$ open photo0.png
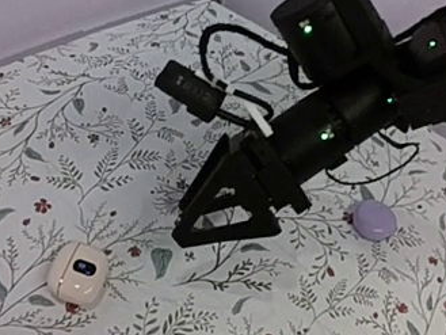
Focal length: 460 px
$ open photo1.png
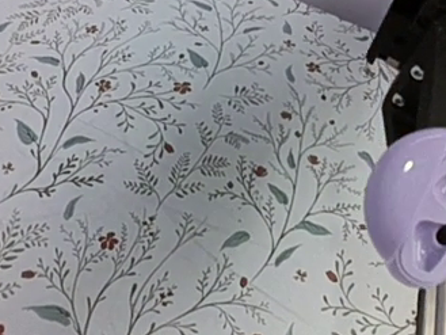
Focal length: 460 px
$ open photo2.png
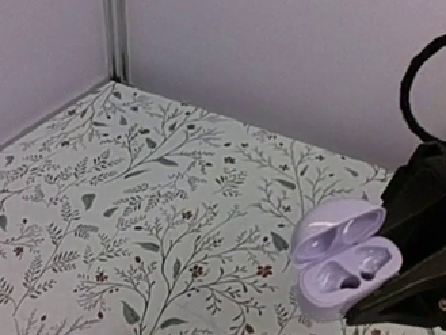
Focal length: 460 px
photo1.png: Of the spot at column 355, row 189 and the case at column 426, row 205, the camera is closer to the case at column 426, row 205.
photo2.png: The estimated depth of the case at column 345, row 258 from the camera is 184 millimetres.
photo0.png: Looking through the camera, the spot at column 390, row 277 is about 432 millimetres away.
